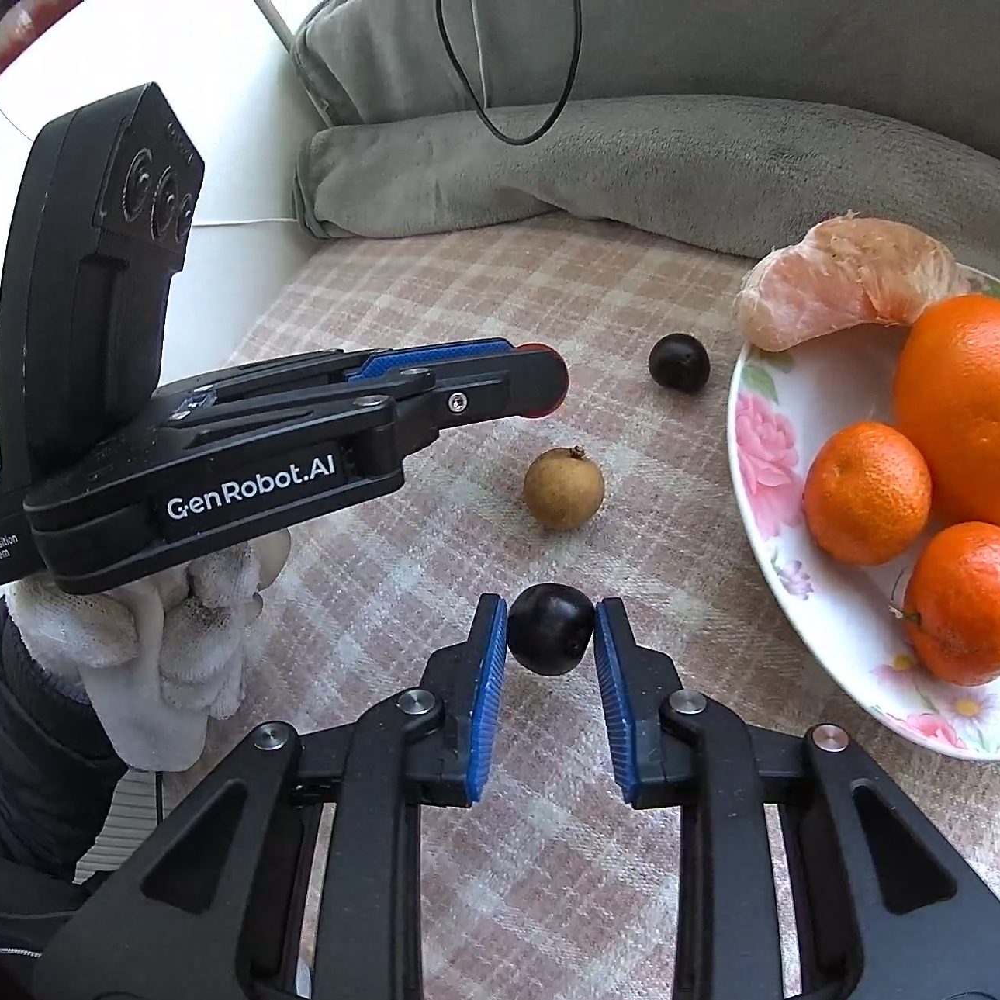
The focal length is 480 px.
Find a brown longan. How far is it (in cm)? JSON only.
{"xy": [563, 489], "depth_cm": 15.0}
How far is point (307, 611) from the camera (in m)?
0.187
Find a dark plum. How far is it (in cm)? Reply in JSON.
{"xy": [550, 641], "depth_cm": 11.6}
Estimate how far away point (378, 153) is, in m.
0.290
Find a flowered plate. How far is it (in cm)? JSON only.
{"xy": [790, 559], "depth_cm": 11.1}
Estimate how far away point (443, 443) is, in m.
0.206
